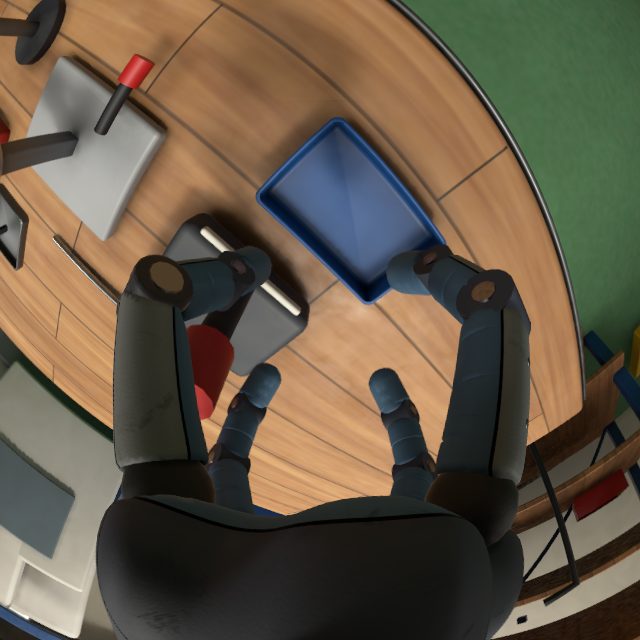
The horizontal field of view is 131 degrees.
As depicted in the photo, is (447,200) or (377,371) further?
(447,200)

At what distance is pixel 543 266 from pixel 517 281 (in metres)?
0.04

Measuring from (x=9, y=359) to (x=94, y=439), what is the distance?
1.20m

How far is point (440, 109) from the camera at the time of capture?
188mm

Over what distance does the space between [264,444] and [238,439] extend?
41.4 centimetres

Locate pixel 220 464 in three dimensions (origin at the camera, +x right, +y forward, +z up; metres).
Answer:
(-0.045, 0.109, -0.065)

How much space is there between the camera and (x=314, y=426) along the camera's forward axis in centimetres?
44.7

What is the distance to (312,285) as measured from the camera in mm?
300

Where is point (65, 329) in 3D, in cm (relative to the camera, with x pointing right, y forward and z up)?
(-46.4, 36.2, -1.7)

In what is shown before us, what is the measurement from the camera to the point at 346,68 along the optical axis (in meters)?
0.17

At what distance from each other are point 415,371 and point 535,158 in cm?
122.3

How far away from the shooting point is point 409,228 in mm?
254

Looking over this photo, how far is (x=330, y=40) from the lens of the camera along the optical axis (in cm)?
15.8

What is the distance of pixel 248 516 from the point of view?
0.04 meters

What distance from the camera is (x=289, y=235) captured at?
26.9 cm

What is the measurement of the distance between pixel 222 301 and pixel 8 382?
2.80 m

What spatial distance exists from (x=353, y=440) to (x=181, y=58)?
0.59 metres

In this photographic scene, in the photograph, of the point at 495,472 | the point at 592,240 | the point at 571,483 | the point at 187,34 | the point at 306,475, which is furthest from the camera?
the point at 592,240

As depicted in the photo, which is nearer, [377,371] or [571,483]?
[377,371]

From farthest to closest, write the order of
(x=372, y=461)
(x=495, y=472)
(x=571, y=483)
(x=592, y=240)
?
(x=592, y=240) > (x=571, y=483) > (x=372, y=461) > (x=495, y=472)

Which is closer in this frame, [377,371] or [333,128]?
[377,371]

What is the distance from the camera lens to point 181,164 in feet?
0.74

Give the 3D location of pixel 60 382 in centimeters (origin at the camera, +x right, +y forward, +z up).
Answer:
(-63.3, 46.4, -15.3)
